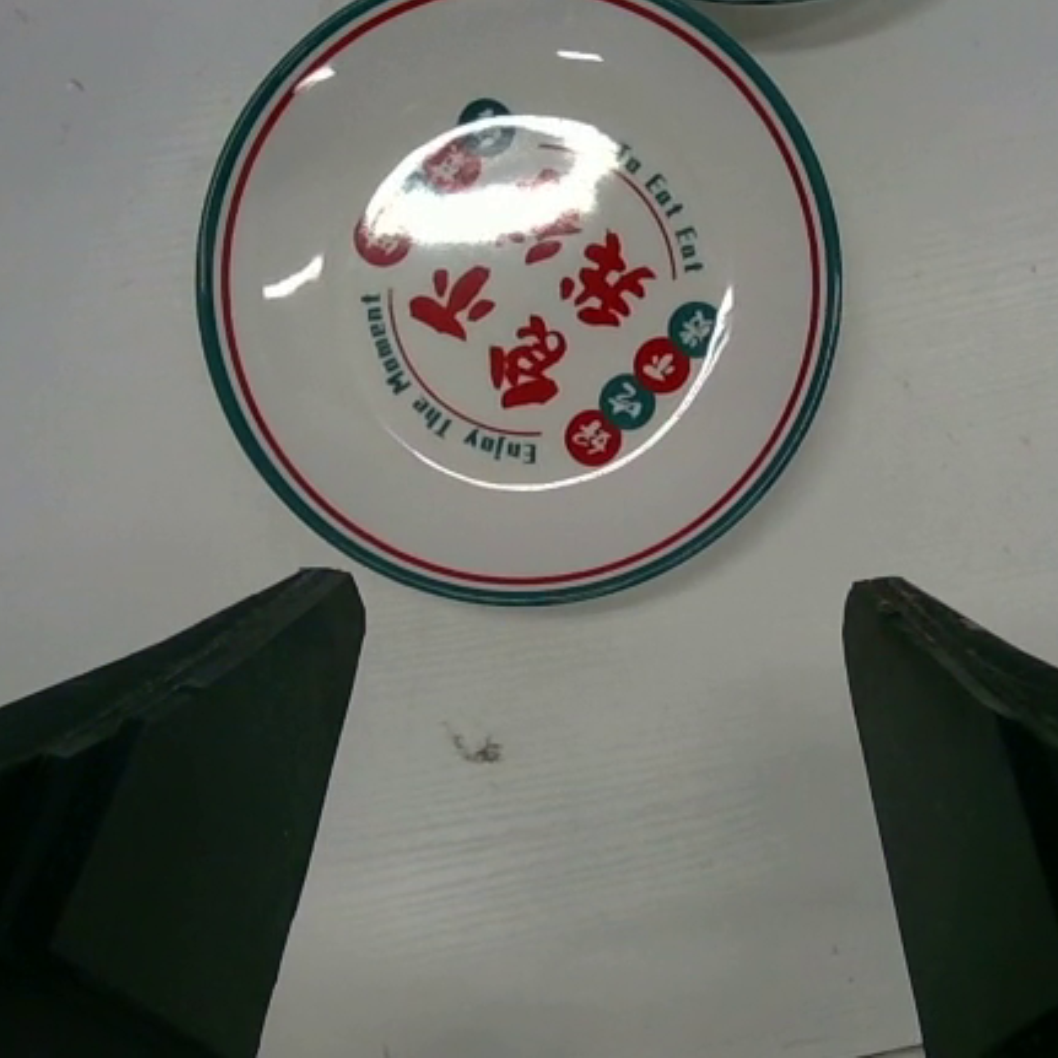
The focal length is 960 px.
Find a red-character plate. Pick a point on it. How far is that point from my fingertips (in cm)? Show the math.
Where the fingertips would meet: pixel (598, 594), depth ~ 14.9 cm
Red-character plate: pixel (521, 258), depth ~ 31.1 cm
Ahead = object depth - fingertip depth = 31.1 - 14.9 = 16.2 cm
Right of the fingertips ~ -3.1 cm
Down from the fingertips ~ -9.0 cm
Distance = sqrt(ahead**2 + right**2 + down**2) = sqrt(16.2**2 + (-3.1)**2 + (-9.0)**2) = 18.8 cm
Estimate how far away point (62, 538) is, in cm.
32.6
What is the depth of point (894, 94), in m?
0.328
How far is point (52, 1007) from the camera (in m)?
0.073
